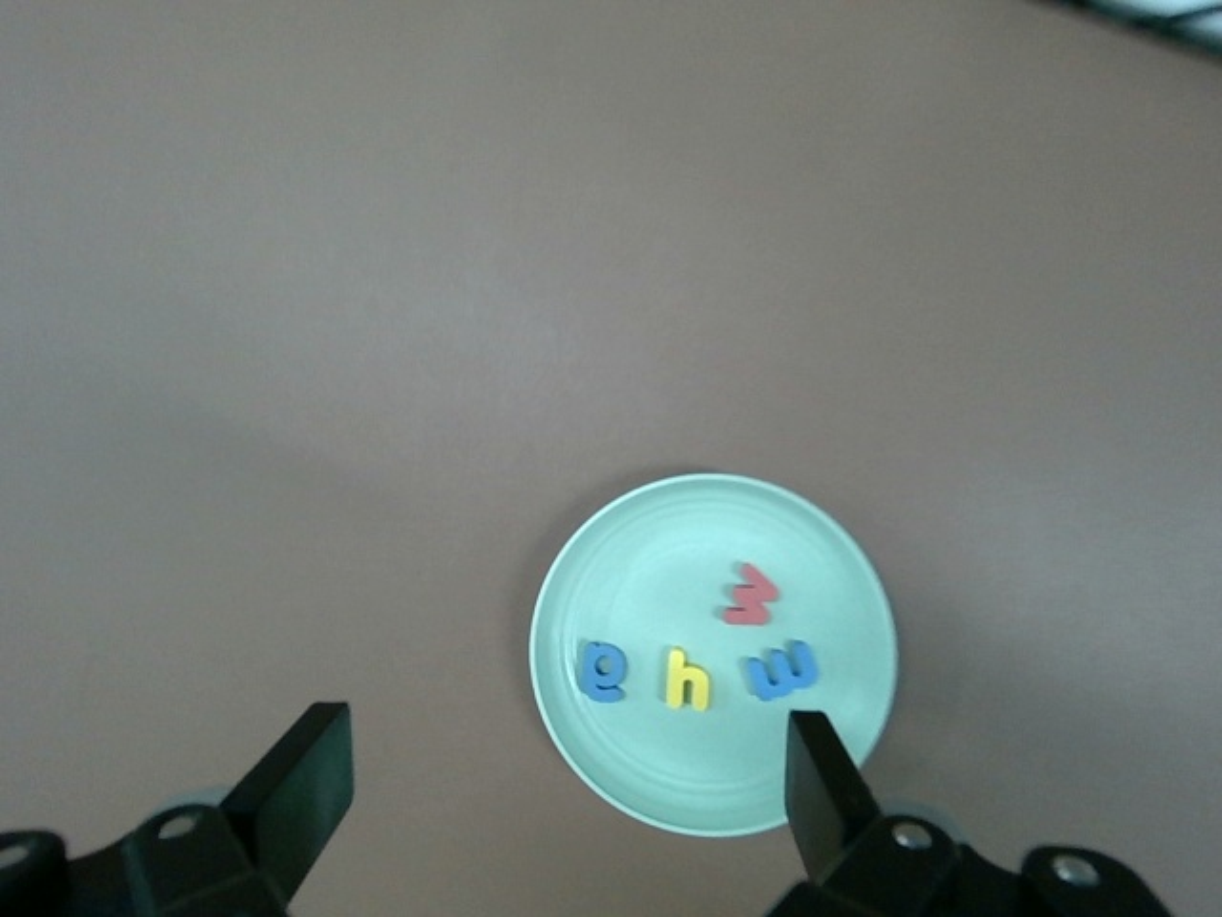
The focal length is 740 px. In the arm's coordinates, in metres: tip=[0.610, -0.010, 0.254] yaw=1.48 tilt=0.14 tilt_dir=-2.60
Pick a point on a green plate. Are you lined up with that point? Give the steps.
Green plate: pixel (650, 554)
Spot straight below the gripper: (638, 582)
Offset right in the image ≈ 0.008 m
Offset up in the image ≈ 0.016 m
Image right, in the arm's axes = (cos(yaw), sin(yaw)) = (cos(1.48), sin(1.48)) = (0.091, 0.996)
Image up, in the arm's axes = (-sin(yaw), cos(yaw)) = (-0.996, 0.091)
Move = offset right * image right + offset up * image up = 0.008 * (0.091, 0.996) + 0.016 * (-0.996, 0.091) = (-0.015, 0.009) m
New position = tip + move = (0.610, -0.010) + (-0.015, 0.009) = (0.595, -0.001) m
Length of the move = sqrt((-0.015)^2 + 0.009^2) = 0.017 m
Lined up (within 0.02 m)? 0.017 < 0.02, so yes
